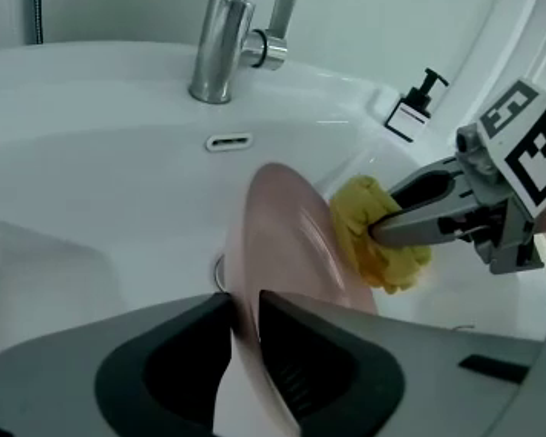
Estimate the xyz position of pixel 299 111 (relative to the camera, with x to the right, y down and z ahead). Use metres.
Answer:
(0.038, -0.139, 0.282)

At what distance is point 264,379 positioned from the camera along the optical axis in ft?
0.354

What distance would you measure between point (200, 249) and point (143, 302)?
0.288ft

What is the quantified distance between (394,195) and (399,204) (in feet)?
0.036

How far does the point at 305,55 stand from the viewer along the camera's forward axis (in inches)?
16.54

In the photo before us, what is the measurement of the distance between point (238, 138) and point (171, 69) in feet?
0.370

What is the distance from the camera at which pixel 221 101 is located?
221 mm

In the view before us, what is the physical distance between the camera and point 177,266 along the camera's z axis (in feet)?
0.801

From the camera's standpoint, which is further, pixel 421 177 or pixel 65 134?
pixel 421 177

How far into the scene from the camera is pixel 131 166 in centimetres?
17.7

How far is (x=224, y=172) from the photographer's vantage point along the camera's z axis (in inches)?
9.61

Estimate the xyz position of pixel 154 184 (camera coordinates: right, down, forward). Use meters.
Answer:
(-0.114, -0.030, 0.203)

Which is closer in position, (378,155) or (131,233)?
(131,233)

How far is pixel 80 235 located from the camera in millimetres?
186

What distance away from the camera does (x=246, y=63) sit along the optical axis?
210 mm

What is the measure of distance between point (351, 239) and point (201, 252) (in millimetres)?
166
